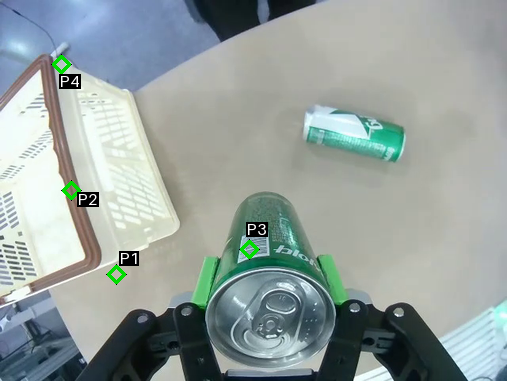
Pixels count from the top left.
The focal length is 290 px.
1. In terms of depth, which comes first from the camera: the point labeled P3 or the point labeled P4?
point labeled P3
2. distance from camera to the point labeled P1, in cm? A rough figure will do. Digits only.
46
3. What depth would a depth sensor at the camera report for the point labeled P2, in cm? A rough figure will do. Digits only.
23
